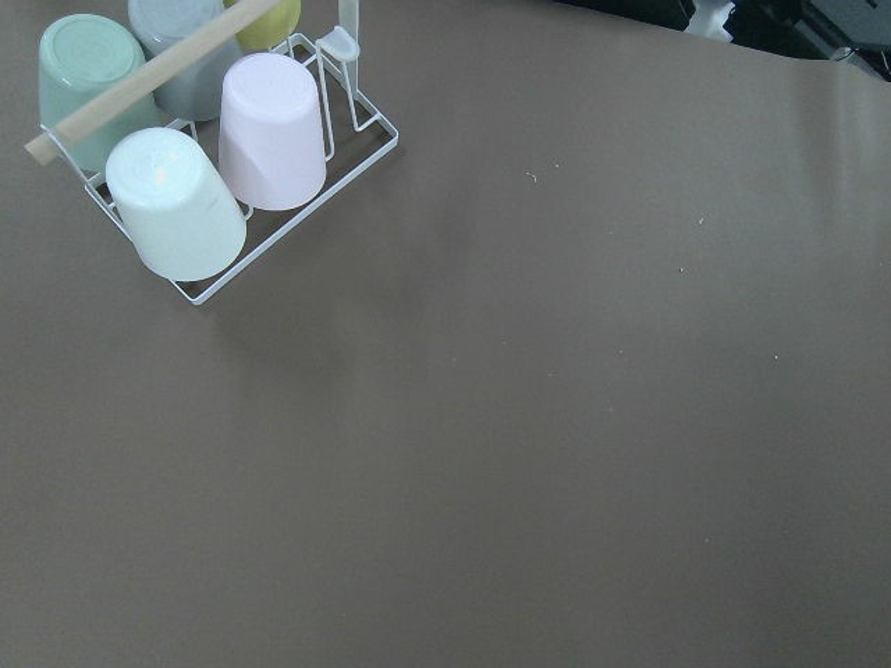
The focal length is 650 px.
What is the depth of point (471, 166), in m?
0.59
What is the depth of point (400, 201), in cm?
57.3
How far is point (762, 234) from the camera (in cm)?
62.1
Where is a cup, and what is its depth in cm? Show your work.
Position in the image: (181, 215)
Endpoints: (129, 136), (216, 274)
Size in pixels = √((216 - 129)² + (274 - 136)²) = 163 px
Real size ≈ 10.3 cm
Distance from the camera = focal length × real size / size in pixels = 650 × 10.3 / 163 = 41.1 cm
